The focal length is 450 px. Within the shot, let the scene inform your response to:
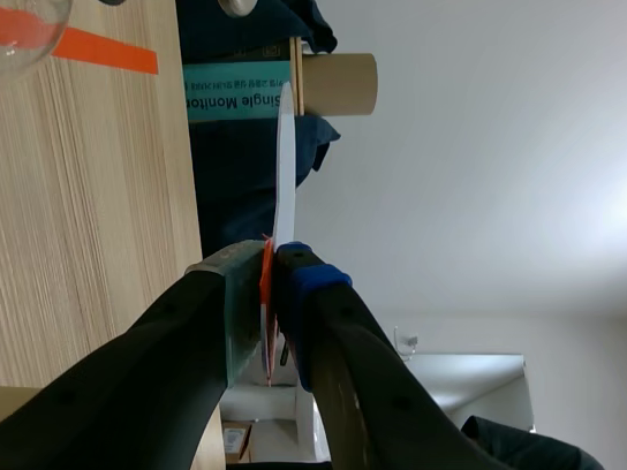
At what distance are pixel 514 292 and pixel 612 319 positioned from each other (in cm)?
70.8

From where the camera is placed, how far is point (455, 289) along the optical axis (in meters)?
2.248

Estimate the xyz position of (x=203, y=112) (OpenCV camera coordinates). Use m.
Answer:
(-0.134, -0.149, 0.550)

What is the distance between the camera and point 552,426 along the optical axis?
7.492 ft

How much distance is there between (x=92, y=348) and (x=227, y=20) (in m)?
0.377

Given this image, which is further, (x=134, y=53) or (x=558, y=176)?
(x=558, y=176)

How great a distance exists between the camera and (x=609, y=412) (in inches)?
89.24

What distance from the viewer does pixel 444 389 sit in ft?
9.660

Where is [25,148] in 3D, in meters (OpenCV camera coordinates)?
(-0.159, -0.048, 0.247)

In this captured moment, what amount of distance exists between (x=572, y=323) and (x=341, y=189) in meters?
1.729

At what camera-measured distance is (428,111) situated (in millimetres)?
1243

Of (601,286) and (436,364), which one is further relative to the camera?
(436,364)

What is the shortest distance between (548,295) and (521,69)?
1.478 metres

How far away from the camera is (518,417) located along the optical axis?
2478 millimetres

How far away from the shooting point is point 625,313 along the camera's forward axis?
2351 mm

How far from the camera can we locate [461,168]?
1438 mm

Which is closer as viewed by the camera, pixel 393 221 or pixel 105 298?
pixel 105 298
